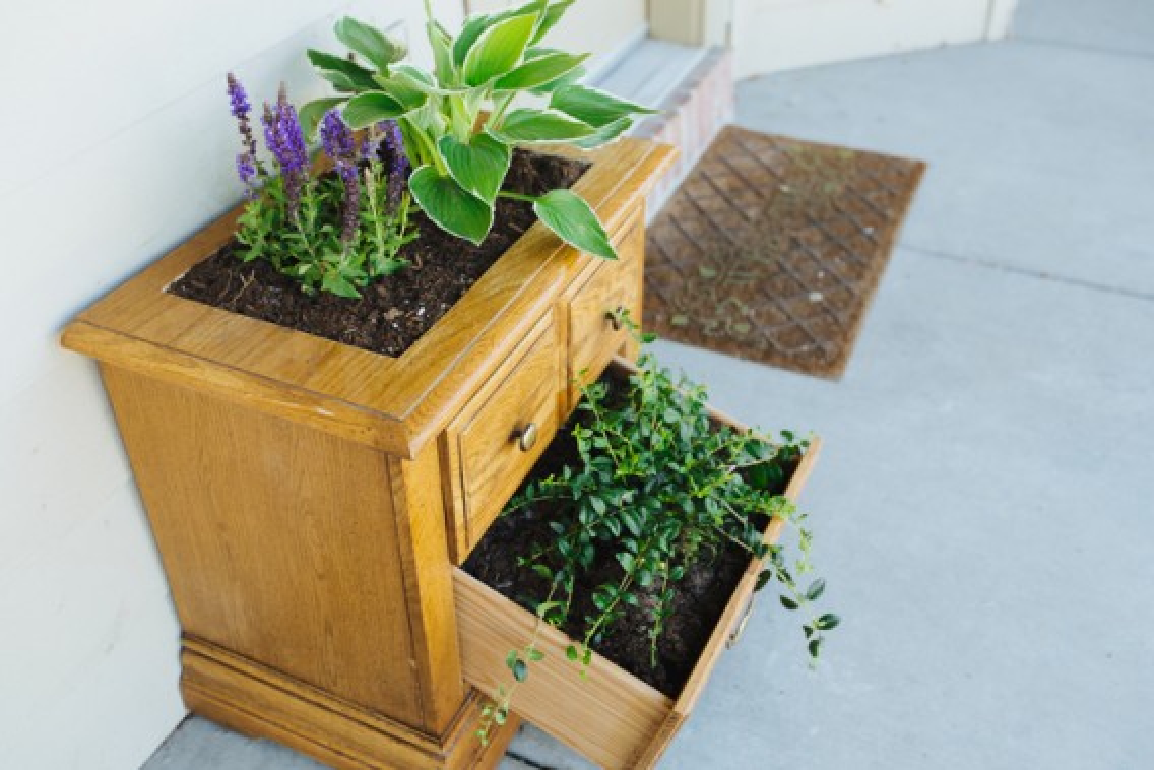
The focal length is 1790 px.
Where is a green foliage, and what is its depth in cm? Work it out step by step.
Location: (663, 510)
Endpoints: (521, 563), (805, 445)
Apparent size = √((805 - 521)² + (563 - 445)²) = 308 px
Actual size ≈ 32.9 cm
Depth = focal length × actual size / apparent size = 1790 × 32.9 / 308 = 191.2 cm
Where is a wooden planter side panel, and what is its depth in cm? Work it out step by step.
Location: (273, 541)
Endpoints: (114, 366), (423, 724)
Apparent size = √((423 - 114)² + (724 - 366)²) = 473 px
Actual size ≈ 47.8 cm
Depth = focal length × actual size / apparent size = 1790 × 47.8 / 473 = 180.9 cm
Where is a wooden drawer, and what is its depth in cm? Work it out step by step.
Location: (502, 435)
Endpoints: (452, 557), (551, 313)
Apparent size = √((551 - 452)² + (557 - 313)²) = 263 px
Actual size ≈ 26.7 cm
Depth = focal length × actual size / apparent size = 1790 × 26.7 / 263 = 181.7 cm
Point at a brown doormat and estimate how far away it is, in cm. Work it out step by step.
Location: (777, 248)
Endpoints: (645, 326), (923, 163)
Apparent size = √((923 - 645)² + (326 - 163)²) = 322 px
Actual size ≈ 51.6 cm
Depth = focal length × actual size / apparent size = 1790 × 51.6 / 322 = 286.8 cm
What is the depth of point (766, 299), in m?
2.728
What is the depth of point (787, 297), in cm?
273.3
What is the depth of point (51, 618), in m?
1.815
